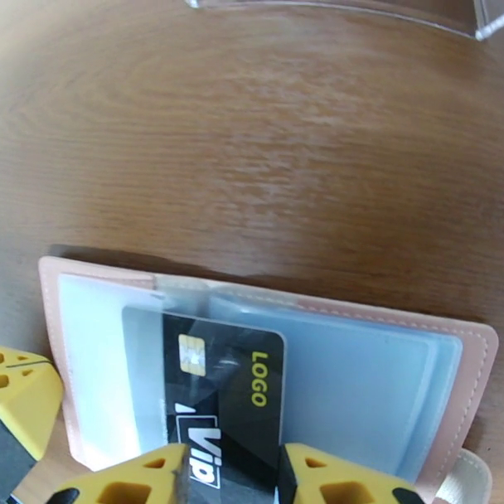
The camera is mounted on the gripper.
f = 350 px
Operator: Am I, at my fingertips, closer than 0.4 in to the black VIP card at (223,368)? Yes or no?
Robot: no
